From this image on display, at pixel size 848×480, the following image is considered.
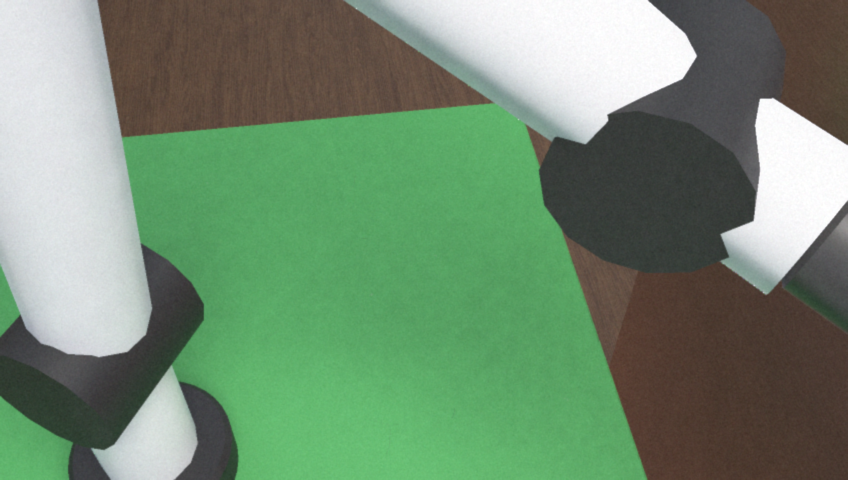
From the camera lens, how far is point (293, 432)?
607 millimetres

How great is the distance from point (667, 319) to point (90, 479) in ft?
2.305

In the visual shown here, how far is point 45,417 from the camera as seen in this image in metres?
0.460

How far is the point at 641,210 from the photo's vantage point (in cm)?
32.3

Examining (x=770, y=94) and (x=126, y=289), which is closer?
(x=770, y=94)

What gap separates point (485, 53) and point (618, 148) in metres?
0.064

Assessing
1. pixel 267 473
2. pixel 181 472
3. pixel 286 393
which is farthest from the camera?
pixel 286 393

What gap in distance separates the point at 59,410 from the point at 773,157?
1.187 feet

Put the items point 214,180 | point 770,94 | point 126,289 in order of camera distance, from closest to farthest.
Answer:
point 770,94 < point 126,289 < point 214,180

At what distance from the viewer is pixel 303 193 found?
0.765 metres

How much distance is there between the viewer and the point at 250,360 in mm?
647

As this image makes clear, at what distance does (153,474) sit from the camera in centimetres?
53.0

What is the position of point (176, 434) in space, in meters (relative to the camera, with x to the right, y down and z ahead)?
(-0.151, 0.119, 0.524)

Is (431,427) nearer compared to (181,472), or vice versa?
(181,472)

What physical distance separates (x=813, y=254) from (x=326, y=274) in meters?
0.456

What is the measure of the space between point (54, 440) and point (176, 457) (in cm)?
12.4

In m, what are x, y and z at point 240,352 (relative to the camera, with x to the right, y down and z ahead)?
(-0.140, 0.086, 0.652)

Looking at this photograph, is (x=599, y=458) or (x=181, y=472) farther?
(x=599, y=458)

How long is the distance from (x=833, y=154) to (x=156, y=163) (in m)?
0.625

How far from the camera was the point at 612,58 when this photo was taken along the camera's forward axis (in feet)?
0.941

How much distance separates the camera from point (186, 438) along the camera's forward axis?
0.540m

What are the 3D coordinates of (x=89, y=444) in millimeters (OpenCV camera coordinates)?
(-181, 111, 463)

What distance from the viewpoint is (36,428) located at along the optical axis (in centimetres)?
60.8
